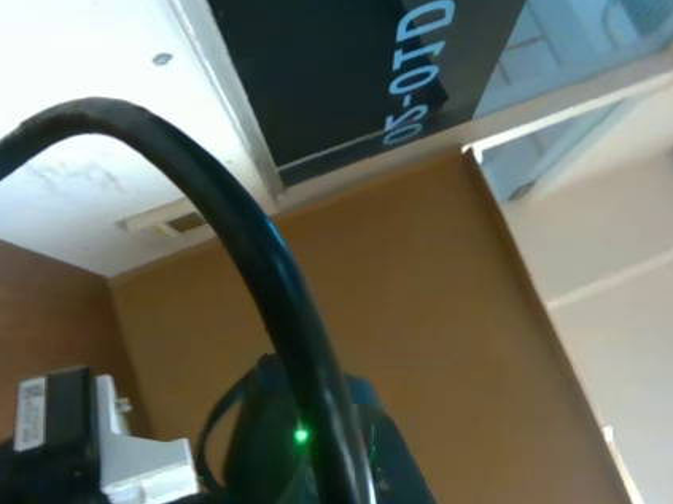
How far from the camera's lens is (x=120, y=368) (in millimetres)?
949

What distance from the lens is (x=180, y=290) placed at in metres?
1.038

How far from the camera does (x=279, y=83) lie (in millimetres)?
685

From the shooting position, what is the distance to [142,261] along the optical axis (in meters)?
1.035

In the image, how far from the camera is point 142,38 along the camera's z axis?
19.24 inches

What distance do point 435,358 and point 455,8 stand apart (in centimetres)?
61.9

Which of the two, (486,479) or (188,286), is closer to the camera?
(486,479)

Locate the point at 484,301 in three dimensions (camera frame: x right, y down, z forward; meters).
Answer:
(0.299, 0.099, 1.021)

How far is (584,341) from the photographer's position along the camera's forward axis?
191.5cm

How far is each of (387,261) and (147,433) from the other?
549 millimetres

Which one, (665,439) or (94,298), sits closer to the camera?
(94,298)

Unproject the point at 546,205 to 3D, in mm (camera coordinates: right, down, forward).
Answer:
(826, -181, 1978)

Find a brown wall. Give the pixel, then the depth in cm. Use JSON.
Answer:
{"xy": [401, 290], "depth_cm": 102.9}

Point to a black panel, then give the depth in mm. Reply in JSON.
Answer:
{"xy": [336, 51], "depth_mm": 666}

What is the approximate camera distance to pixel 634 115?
4.336 ft

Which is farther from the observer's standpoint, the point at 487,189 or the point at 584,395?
the point at 487,189

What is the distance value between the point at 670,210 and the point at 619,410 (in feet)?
2.672

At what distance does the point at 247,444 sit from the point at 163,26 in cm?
39.8

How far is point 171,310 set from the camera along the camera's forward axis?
3.372 feet
